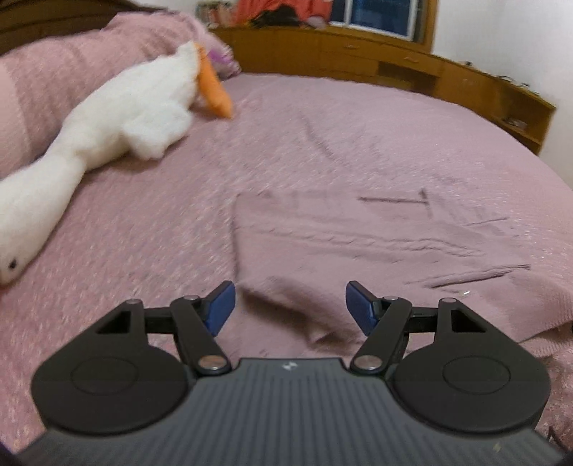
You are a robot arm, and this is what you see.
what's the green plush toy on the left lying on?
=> it's white, and it's on the bed
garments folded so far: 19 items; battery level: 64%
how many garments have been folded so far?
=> 19 items have been folded so far.
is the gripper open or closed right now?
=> the gripper is open.
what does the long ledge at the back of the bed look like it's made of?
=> it looks like it's made of wood.
At what distance from the camera does the white plush goose at (x=107, y=118) appear? Report lengths in cm. Tell me briefly.
=> Looks like 39.0 centimeters.
